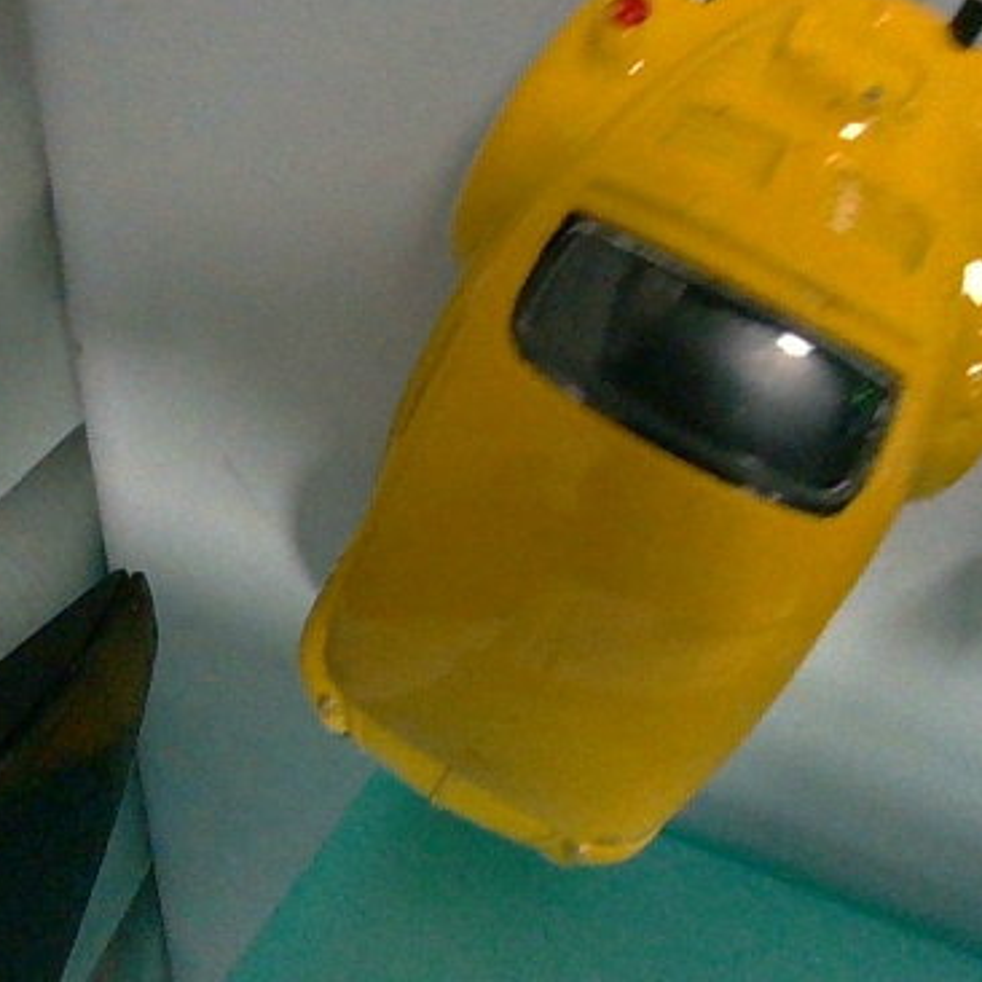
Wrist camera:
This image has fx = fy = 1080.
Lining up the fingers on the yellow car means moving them 6 mm right and 27 mm up.
